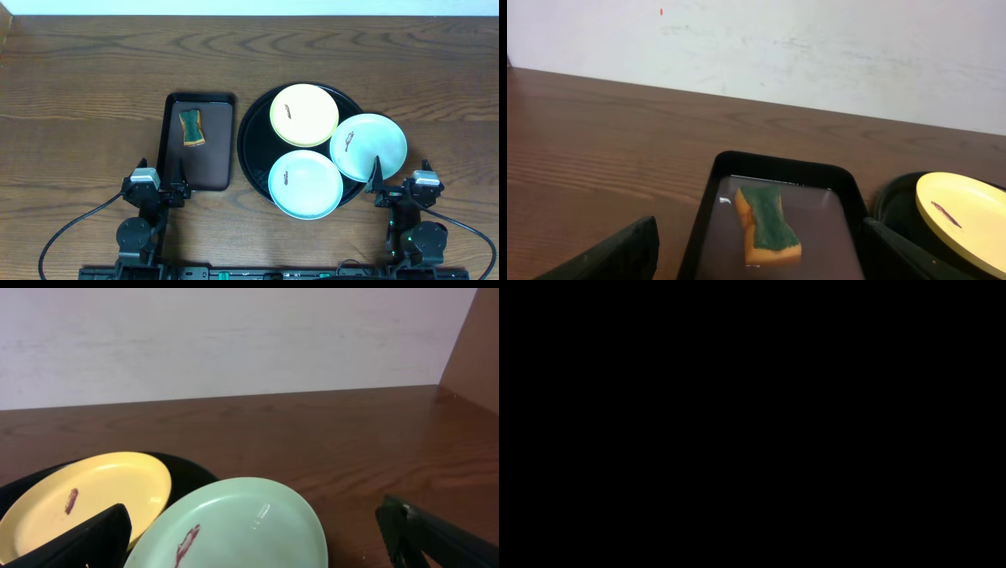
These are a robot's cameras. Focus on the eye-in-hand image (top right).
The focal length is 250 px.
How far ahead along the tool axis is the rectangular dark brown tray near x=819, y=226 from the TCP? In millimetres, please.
161 mm.
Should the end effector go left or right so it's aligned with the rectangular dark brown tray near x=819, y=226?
Right.
